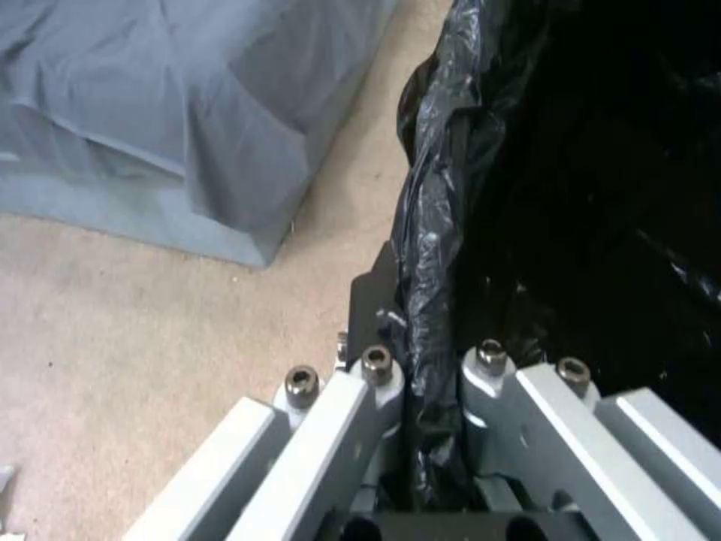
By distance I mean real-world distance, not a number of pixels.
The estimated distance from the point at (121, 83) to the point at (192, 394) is 34.1 centimetres.
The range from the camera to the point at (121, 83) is 47.5 centimetres.
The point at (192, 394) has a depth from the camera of 56.5 centimetres.
